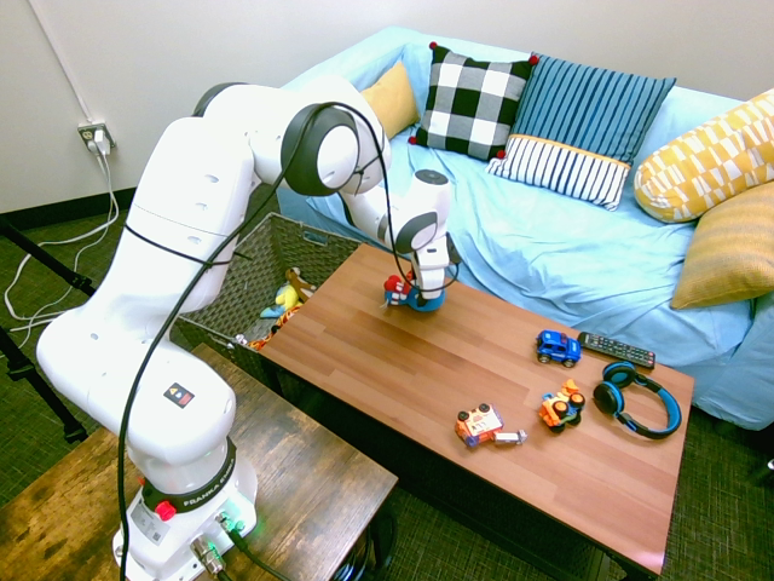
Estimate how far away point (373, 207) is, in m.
0.917
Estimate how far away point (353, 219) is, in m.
0.942
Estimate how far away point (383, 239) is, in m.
0.919
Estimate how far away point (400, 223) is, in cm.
88.9
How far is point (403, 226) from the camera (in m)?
0.886
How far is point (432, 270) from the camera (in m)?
1.005
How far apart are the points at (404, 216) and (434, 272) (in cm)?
16.7
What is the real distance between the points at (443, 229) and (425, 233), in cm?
10.5
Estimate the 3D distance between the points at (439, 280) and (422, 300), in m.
0.143
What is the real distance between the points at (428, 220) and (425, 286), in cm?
17.1
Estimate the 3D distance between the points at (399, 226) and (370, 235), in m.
0.078
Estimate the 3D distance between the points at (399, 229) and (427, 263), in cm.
12.9
